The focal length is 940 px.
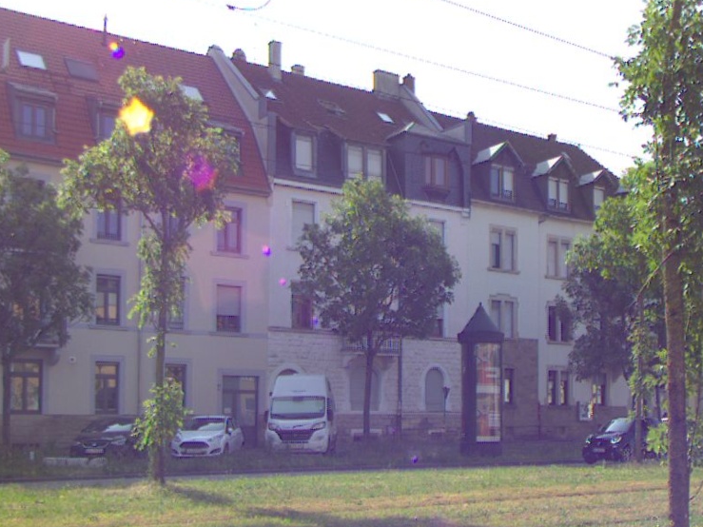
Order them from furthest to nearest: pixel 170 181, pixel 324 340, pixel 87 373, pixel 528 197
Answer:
pixel 528 197
pixel 324 340
pixel 87 373
pixel 170 181

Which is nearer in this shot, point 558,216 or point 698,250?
point 698,250

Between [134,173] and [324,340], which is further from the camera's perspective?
[324,340]

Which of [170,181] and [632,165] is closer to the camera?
[632,165]

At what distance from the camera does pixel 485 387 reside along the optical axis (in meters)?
33.3

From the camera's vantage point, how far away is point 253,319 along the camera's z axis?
1610 inches

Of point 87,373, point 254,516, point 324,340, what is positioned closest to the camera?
point 254,516

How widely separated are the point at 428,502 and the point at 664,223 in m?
6.36

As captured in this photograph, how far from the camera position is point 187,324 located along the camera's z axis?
128 feet

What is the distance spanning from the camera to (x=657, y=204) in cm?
738

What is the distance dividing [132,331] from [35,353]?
384 cm

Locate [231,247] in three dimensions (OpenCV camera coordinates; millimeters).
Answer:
(-5105, -577, 40636)

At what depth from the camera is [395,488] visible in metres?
14.4

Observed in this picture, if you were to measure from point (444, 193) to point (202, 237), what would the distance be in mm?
13407

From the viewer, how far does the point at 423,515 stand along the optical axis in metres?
10.9

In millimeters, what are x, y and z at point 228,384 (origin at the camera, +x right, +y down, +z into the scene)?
(-5255, 4999, 39986)

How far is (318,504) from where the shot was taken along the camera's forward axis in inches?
475

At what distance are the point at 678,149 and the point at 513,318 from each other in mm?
42487

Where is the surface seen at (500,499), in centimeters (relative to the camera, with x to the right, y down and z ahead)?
(208, 316, 1273)

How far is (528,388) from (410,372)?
7811 mm

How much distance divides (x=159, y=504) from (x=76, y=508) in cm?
105

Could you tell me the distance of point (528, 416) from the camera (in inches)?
1921

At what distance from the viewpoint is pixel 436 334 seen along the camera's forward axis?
1809 inches
